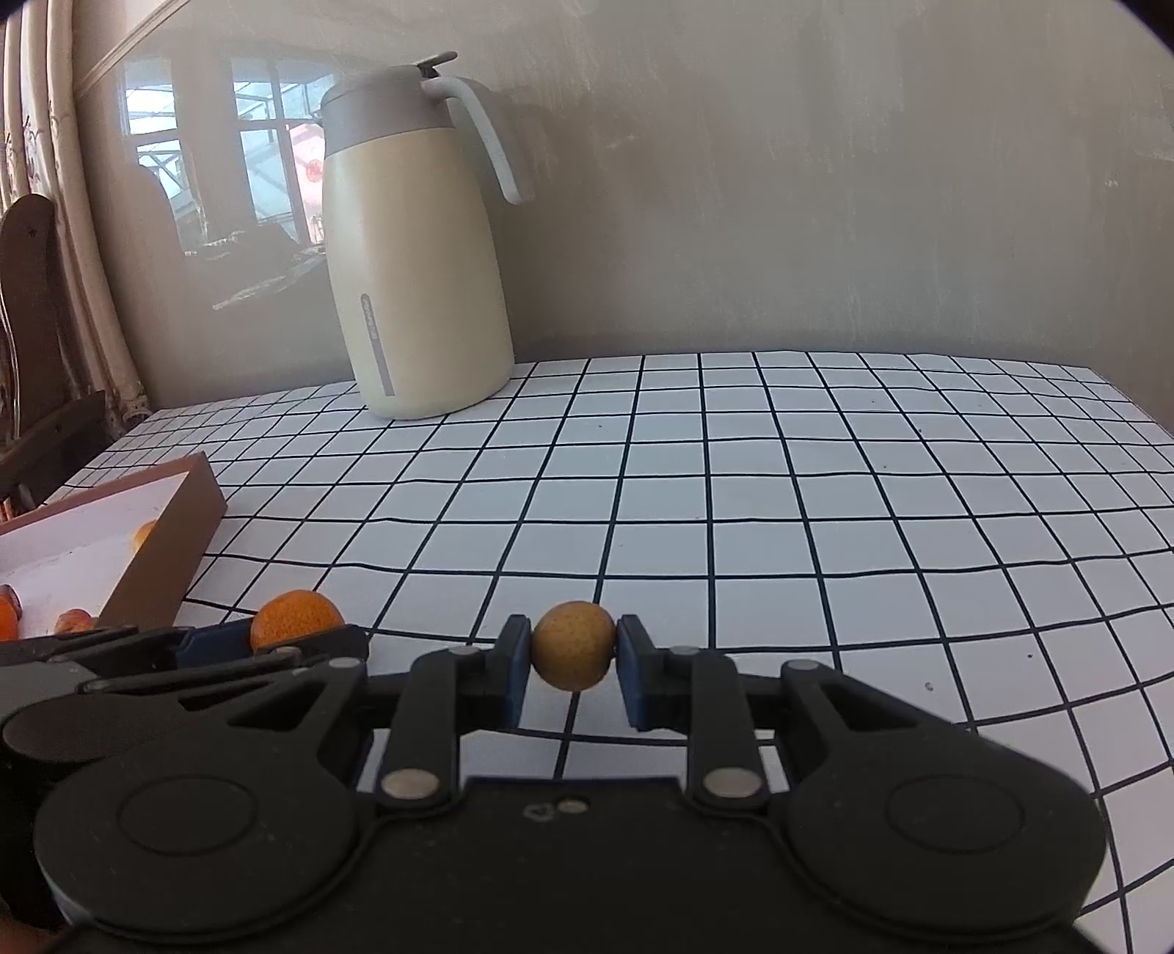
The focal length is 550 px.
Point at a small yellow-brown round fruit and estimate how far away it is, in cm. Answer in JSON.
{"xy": [572, 641], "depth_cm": 13.3}
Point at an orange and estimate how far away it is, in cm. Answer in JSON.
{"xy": [295, 614], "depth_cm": 18.4}
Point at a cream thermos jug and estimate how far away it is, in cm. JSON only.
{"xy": [405, 223], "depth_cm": 33.1}
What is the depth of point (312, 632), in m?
0.18
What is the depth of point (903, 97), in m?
0.30
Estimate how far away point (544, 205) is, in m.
0.43
